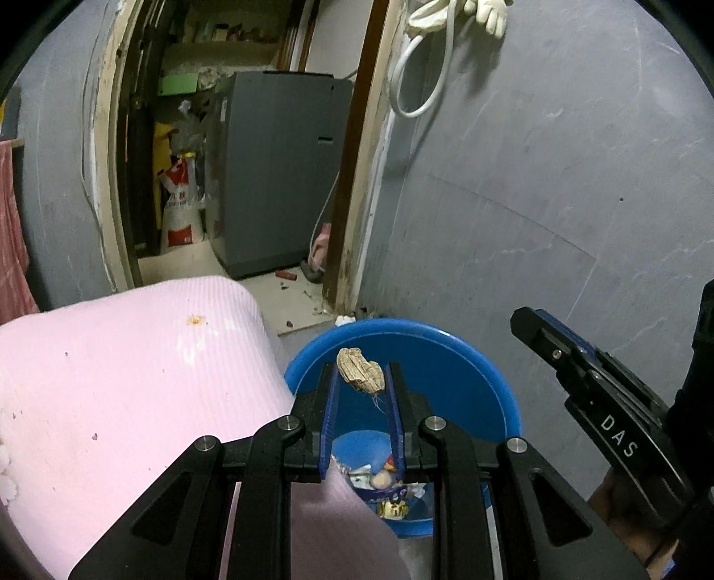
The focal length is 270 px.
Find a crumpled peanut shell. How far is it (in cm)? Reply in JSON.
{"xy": [360, 371], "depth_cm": 11.9}
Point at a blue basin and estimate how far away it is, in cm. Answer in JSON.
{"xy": [469, 357], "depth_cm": 33.8}
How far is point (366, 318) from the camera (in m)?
1.017
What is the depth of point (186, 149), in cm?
112.0
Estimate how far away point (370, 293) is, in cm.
102.9
